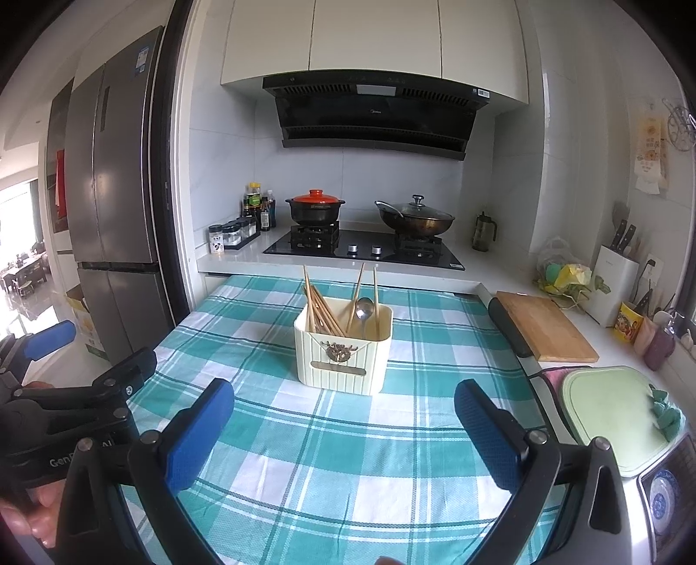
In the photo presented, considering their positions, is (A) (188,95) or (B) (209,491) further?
(A) (188,95)

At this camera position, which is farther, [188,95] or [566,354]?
[188,95]

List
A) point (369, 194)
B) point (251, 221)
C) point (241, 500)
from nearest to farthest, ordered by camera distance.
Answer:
point (241, 500)
point (251, 221)
point (369, 194)

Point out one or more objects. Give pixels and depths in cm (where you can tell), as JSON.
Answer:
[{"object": "wok", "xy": [415, 217], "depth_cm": 92.4}, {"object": "fridge", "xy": [113, 234]}, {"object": "stove", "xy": [361, 249], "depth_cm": 103.7}, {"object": "green board", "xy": [617, 413]}, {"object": "red-lidded pot", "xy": [315, 209], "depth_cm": 101.8}, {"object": "knife block", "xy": [613, 278]}]

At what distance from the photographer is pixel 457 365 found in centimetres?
54.0

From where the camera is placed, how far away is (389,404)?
447 mm

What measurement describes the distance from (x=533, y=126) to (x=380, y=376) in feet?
3.53

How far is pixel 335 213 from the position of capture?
3.561ft

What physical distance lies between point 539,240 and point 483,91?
62.1cm

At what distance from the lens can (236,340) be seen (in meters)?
0.59

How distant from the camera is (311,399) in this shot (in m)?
0.45

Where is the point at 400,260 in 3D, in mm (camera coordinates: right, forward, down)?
(209, 954, -145)

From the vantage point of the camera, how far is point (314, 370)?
45.8 centimetres

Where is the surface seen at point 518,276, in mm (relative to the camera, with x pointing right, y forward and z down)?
(699, 901, -96)

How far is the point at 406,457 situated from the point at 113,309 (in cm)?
148.3

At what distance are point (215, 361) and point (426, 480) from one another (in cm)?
46.5

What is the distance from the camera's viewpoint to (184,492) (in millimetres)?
255

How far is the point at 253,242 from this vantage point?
109.8 cm
